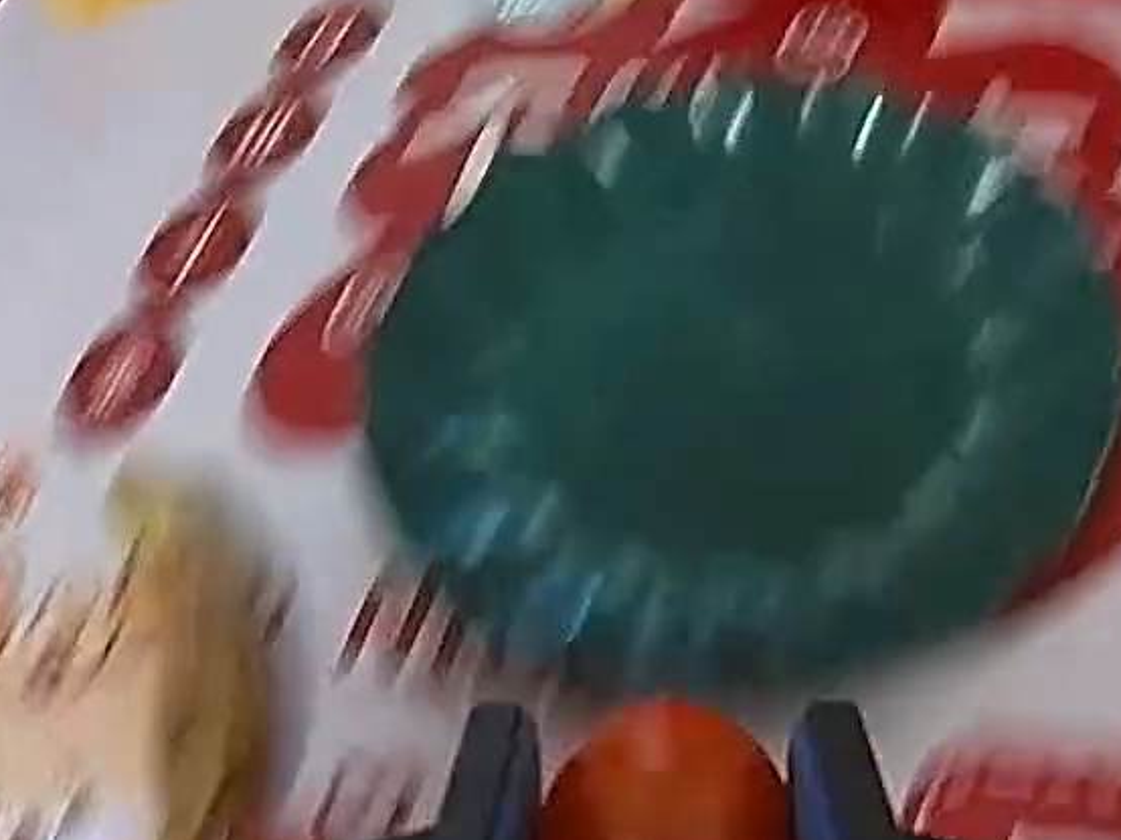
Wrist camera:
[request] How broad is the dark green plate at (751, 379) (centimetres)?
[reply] 23.7 cm or so.
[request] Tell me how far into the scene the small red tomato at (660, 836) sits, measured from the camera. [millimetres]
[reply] It's 109 mm away.
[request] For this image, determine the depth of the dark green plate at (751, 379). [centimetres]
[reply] Close to 39.5 cm.
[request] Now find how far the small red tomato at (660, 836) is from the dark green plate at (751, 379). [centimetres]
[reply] approx 29.2 cm
